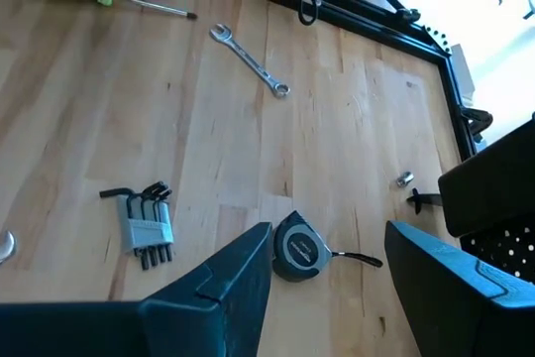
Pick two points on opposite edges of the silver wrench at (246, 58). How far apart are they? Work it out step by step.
Physical size ~ 14.2 cm
Opposite edges: (214, 26), (285, 97)
Apparent size = sqrt((285 - 214)**2 + (97 - 26)**2) = 100 px
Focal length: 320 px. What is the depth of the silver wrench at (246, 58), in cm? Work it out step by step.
Distance = focal length * physical size / apparent size = 320 * 14.2 / 100 = 45.4 cm
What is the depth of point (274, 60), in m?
0.471
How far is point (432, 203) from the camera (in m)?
0.478
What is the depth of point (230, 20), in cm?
46.8
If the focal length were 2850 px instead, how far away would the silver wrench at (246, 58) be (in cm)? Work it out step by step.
Distance = focal length * physical size / apparent size = 2850 * 14.2 / 100 = 404.7 cm
